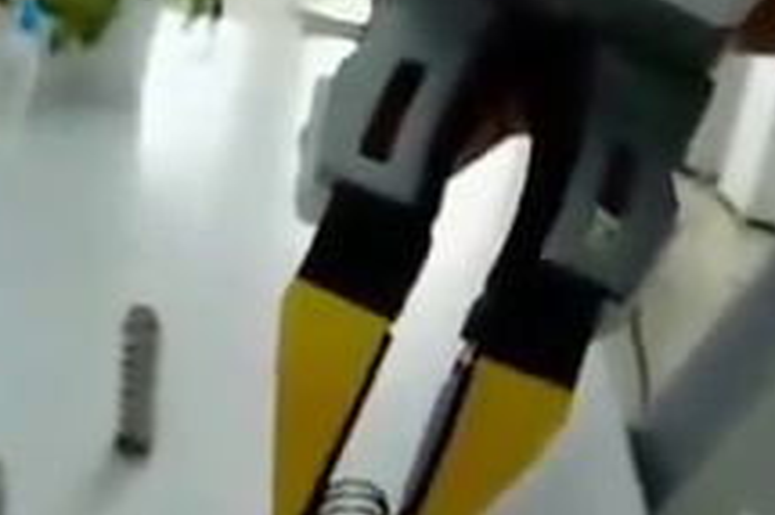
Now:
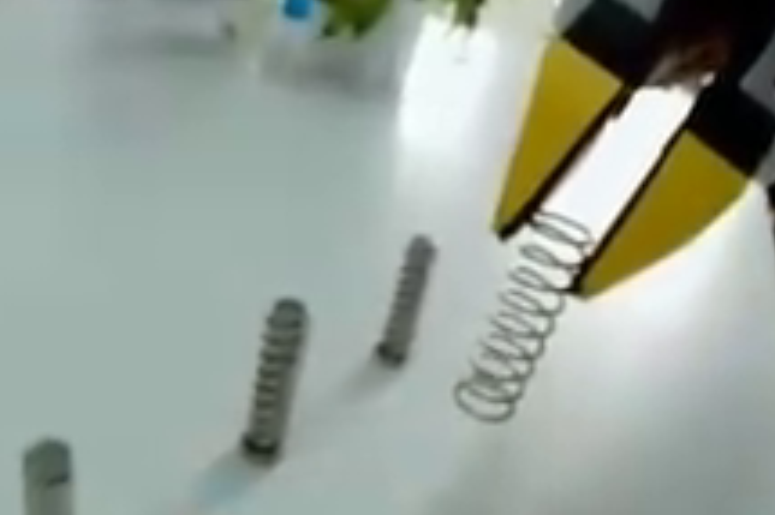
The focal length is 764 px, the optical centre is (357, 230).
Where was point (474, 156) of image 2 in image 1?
[224, 175]
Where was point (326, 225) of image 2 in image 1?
[52, 279]
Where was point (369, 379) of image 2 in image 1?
[112, 479]
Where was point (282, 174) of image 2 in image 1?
[5, 221]
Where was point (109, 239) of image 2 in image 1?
out of view
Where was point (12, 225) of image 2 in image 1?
out of view
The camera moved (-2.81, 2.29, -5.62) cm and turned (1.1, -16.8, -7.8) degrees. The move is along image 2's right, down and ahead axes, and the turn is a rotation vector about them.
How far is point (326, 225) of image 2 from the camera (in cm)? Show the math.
In image 1: (52, 279)
Lens distortion: too large to triangulate
Depth: about 47.4 cm
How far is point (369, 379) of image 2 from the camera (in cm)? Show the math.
In image 1: (112, 479)
Lens distortion: too large to triangulate
Depth: about 31.8 cm
